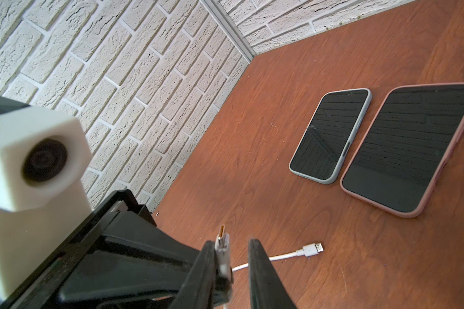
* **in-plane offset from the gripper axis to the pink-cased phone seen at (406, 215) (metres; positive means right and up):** [+0.169, -0.040]
